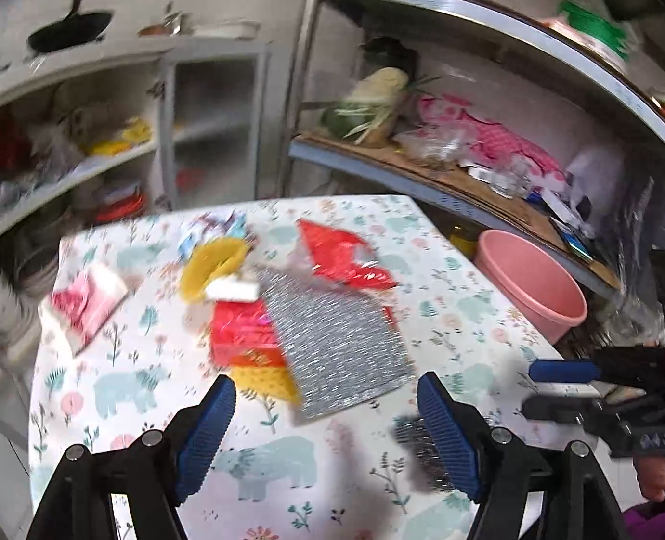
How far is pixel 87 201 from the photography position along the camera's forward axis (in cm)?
77.2

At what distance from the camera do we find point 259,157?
0.680 meters

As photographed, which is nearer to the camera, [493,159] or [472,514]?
[472,514]

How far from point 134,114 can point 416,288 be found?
1.056 meters

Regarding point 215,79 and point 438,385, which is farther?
point 215,79

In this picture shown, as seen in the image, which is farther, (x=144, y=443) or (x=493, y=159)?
(x=493, y=159)

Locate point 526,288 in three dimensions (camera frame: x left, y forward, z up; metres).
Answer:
(-0.390, 0.506, -0.027)

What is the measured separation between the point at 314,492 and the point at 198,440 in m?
0.114

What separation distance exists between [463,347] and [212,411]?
246mm

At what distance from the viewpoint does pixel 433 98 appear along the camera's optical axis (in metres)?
0.726

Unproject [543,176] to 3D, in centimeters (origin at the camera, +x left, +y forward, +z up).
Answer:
(-56.7, 62.6, 26.8)

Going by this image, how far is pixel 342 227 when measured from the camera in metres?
0.391

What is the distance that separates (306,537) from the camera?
118 millimetres

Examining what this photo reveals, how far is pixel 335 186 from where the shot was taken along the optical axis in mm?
750

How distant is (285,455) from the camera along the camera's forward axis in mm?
160

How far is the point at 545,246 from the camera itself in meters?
0.486

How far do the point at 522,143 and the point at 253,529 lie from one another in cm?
94.3
